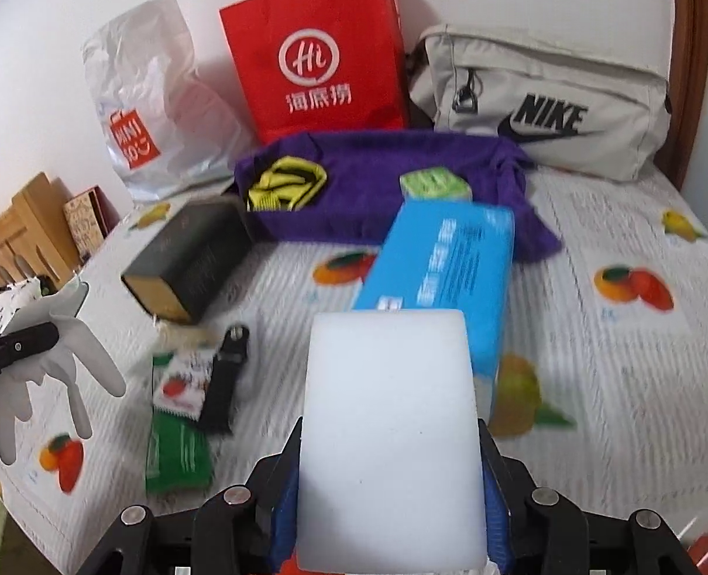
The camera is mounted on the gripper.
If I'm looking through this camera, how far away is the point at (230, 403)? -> Around 234 mm
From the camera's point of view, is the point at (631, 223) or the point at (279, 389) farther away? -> The point at (631, 223)
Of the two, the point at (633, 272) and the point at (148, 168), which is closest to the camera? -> The point at (633, 272)
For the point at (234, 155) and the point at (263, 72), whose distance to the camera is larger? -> The point at (234, 155)
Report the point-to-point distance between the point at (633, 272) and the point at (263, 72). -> Around 525 mm
